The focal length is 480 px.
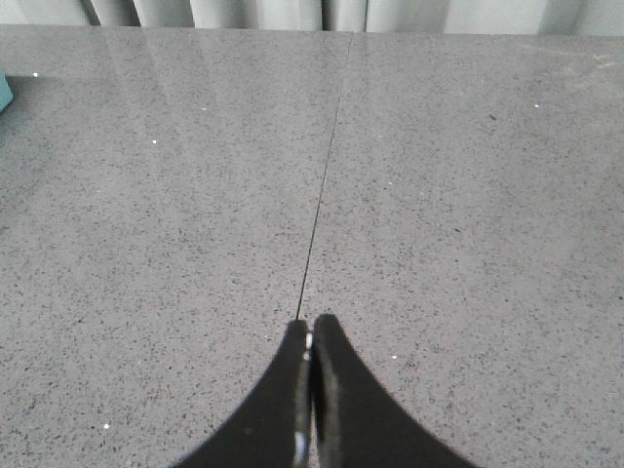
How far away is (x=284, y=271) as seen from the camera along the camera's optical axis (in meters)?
0.390

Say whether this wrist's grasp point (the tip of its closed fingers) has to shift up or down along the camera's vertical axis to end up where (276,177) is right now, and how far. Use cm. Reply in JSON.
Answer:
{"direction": "up", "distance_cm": 7.7}

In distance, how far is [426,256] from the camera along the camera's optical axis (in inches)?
15.36

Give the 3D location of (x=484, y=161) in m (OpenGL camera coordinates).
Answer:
(0.163, 0.060, -0.463)

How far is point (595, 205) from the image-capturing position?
41.6 centimetres

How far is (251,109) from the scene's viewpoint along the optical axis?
55.2 cm

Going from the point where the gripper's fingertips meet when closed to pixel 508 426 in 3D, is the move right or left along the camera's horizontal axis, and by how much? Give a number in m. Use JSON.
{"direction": "right", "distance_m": 0.118}

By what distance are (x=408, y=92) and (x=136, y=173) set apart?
0.312 meters

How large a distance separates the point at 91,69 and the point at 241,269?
1.367ft

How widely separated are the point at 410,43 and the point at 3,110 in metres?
0.514

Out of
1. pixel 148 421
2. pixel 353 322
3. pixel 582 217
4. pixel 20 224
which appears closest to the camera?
pixel 148 421

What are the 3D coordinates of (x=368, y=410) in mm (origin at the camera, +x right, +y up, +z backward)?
(8, -29, -74)

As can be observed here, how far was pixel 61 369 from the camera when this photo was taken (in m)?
0.344

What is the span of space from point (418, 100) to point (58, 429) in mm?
454

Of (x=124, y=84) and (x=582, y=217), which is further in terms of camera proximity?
(x=124, y=84)

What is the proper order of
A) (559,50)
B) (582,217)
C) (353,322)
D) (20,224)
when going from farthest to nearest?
(559,50) → (20,224) → (582,217) → (353,322)

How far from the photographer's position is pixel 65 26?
732mm

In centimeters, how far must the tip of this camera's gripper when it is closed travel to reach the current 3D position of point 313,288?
26.1

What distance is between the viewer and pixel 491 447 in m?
0.290

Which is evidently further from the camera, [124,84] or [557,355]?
[124,84]

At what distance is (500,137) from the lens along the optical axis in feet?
1.594

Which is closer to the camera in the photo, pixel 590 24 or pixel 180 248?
pixel 180 248

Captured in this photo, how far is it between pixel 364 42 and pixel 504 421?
1.640 feet

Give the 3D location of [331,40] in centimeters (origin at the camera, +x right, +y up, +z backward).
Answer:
(2.1, 24.8, -64.8)

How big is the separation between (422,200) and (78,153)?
0.365m

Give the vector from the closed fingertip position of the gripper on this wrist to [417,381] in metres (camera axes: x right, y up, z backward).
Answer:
(0.067, -0.074, -0.203)

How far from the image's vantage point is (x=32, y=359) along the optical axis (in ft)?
1.150
